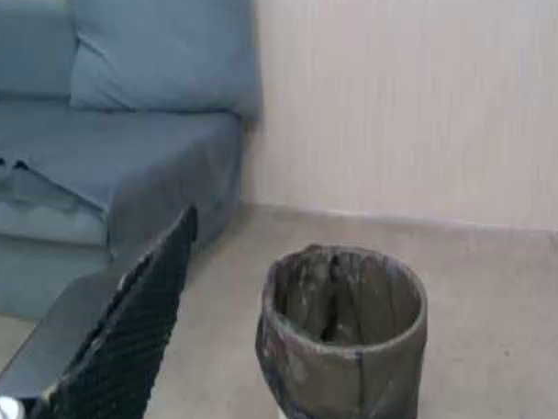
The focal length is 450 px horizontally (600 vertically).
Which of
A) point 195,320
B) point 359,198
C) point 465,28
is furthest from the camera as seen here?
point 359,198

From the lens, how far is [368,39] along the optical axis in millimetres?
1526

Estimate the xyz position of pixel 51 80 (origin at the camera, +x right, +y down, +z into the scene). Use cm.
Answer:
(-81.2, -35.1, 173.8)

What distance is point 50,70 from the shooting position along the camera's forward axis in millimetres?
1731

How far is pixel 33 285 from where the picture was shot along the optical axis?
1.118 meters

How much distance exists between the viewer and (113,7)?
1567mm

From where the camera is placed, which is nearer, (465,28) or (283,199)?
(465,28)

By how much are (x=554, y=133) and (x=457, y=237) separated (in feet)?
1.418

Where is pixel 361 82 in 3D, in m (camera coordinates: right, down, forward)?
(0.294, -0.339, 1.572)

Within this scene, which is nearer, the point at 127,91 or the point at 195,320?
the point at 195,320

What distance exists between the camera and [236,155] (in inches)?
62.51

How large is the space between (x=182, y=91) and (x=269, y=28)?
347 millimetres

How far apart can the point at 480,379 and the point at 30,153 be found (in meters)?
1.112

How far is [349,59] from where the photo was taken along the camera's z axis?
1.562 metres

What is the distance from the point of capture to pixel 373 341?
0.738 metres

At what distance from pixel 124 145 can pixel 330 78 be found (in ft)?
2.378

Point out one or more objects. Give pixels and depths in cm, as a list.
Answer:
- trash bin [343,373]: 56.0 cm

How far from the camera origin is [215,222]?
4.840 feet
